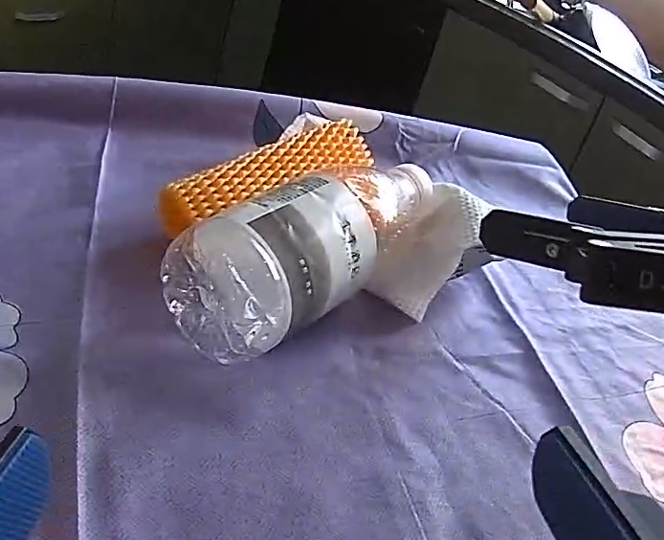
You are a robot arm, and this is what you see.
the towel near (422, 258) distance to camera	32.3 cm
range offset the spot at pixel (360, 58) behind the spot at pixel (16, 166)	105.1 cm
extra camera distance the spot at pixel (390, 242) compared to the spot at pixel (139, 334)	5.6 cm
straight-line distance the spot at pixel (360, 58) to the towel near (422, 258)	118.4 cm
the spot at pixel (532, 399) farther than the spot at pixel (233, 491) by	9.1 cm
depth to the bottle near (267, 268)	24.9 cm
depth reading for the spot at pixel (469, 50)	112.5 cm
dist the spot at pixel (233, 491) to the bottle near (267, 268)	9.4 cm
